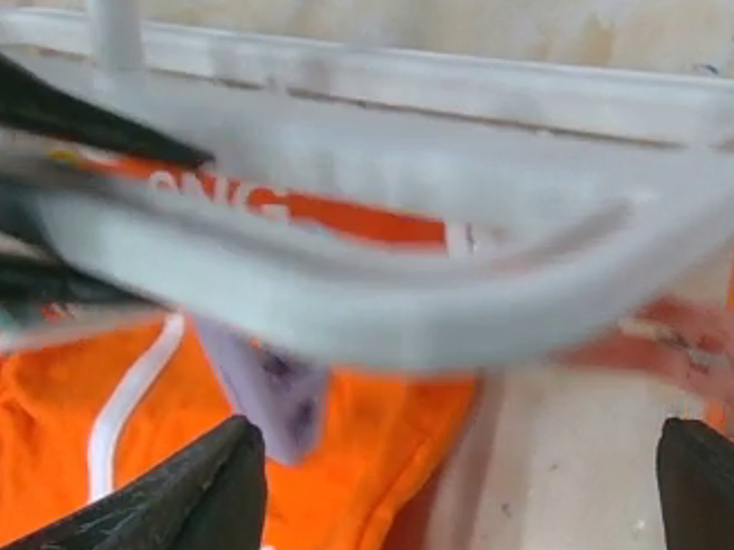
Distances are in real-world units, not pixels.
**How far does pixel x=602, y=499 sit from pixel x=176, y=526?**
About 140 millimeters.

**Give the 3D distance separating pixel x=501, y=313 and pixel x=602, y=52.**
About 149 millimeters.

**Depth to pixel x=501, y=313, please.**
About 124 millimeters.

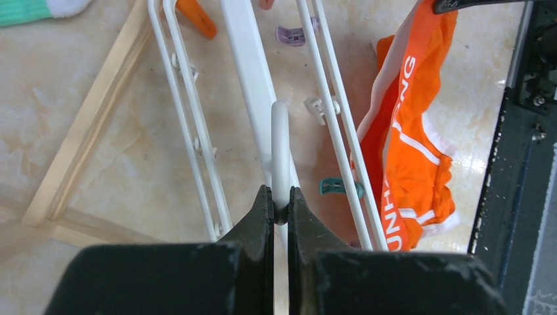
**How far does pixel x=120, y=93 sit from pixel x=151, y=174?**
About 84 millimeters.

**Give the 3D distance separating pixel x=428, y=232 and pixel x=463, y=84.**
About 213 millimeters.

**Depth to pixel x=55, y=44, please.**
About 260 millimeters.

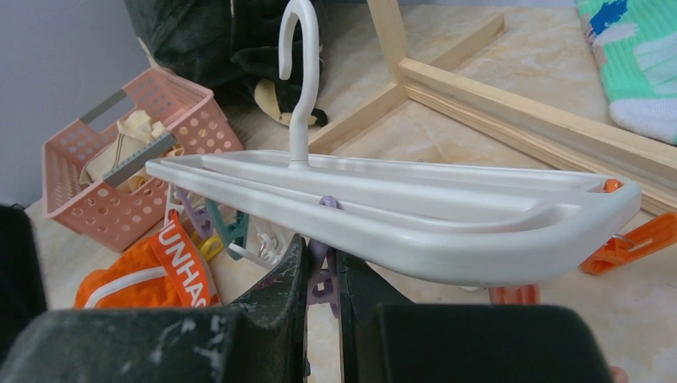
**How far does pixel x=28, y=230 sit from pixel x=160, y=368?**
About 147 millimeters.

**Give the 3D distance separating pixel x=503, y=148 and pixel x=45, y=258.**
About 569 millimeters.

**Depth to pixel x=71, y=234, please.**
About 472 millimeters.

